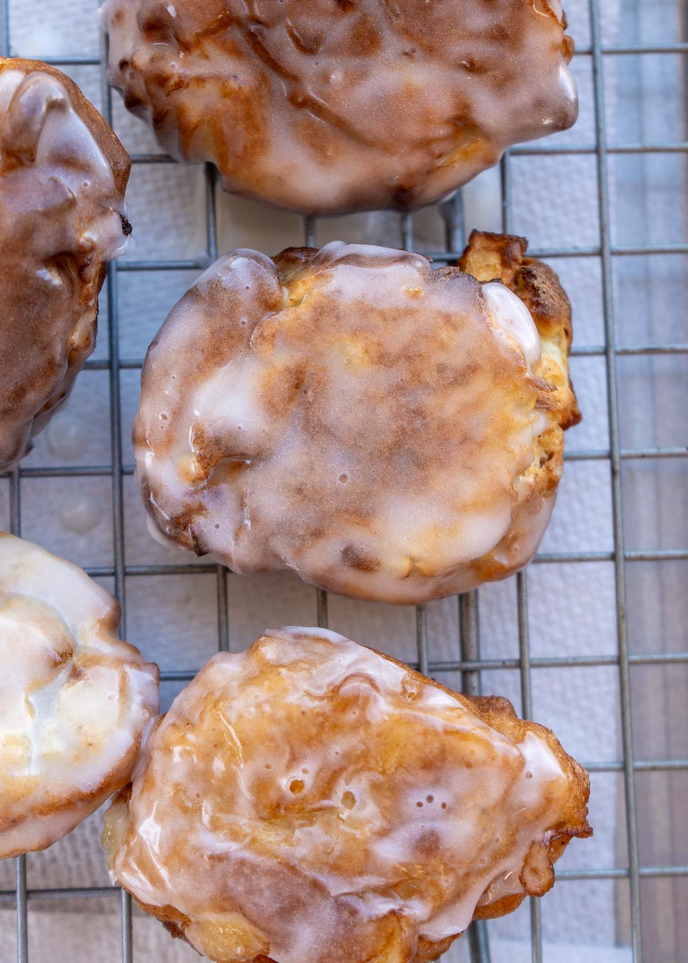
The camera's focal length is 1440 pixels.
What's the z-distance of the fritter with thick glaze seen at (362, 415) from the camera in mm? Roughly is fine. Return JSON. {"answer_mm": 299}
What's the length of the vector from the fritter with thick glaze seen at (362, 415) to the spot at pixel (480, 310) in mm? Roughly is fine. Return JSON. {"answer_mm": 33}
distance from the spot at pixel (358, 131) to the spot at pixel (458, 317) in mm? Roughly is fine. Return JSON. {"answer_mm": 46}
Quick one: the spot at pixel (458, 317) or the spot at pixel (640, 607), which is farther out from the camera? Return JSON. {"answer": "spot at pixel (640, 607)"}
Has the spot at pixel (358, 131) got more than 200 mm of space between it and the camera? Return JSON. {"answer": true}
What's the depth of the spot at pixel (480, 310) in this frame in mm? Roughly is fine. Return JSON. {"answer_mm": 300}
